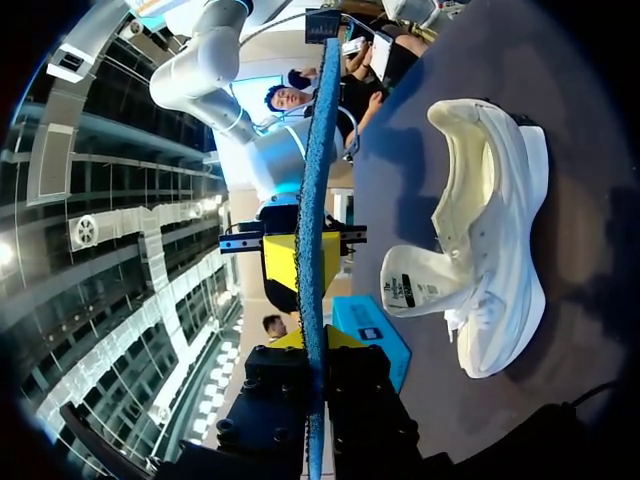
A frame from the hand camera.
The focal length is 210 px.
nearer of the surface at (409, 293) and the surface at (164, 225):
surface at (409, 293)
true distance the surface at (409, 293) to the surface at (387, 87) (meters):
1.10
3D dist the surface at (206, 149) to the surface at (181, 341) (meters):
5.70
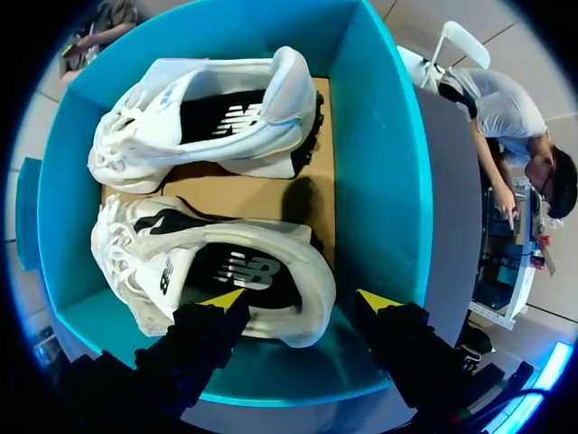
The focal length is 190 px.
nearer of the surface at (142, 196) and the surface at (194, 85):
surface at (194, 85)
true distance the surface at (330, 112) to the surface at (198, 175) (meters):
0.17
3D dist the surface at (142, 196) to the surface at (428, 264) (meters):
0.29
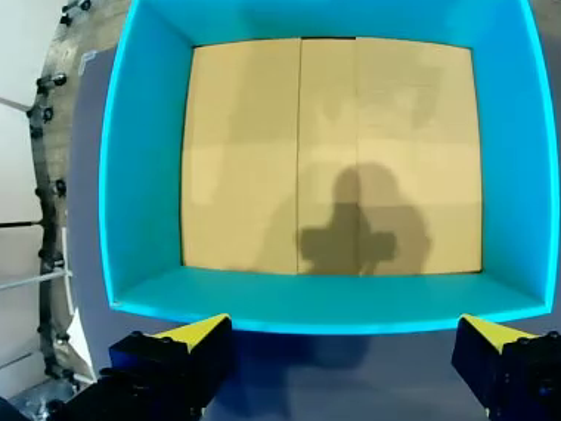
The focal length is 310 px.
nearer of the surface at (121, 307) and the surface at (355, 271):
surface at (121, 307)
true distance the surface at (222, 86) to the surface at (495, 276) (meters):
0.38
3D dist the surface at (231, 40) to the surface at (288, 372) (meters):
0.42
